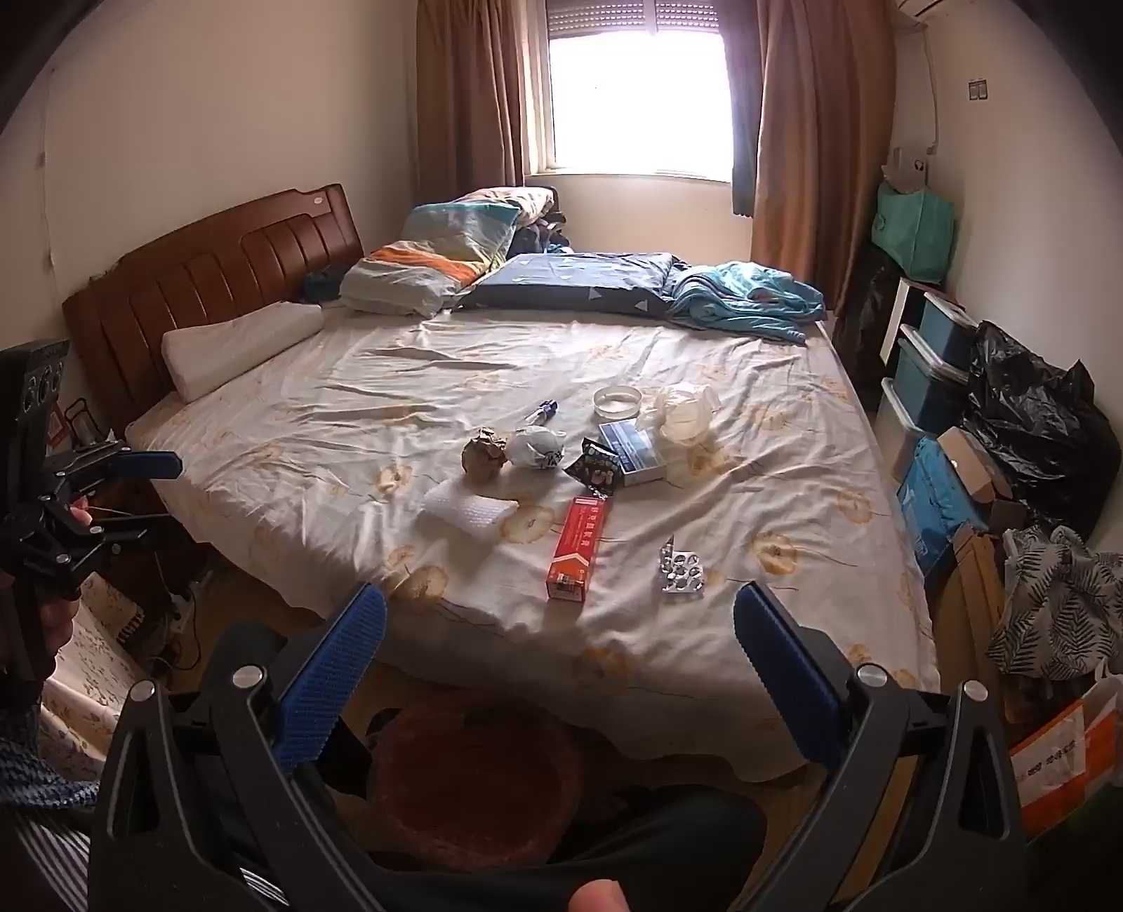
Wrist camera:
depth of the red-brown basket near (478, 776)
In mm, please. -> 546 mm
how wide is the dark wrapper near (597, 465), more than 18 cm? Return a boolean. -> false
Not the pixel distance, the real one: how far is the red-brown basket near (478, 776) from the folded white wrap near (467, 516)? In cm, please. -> 42.2 cm
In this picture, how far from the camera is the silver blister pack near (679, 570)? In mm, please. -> 483 mm
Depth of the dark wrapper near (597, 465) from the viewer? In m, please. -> 0.603 m
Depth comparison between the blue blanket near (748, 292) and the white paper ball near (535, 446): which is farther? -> the blue blanket
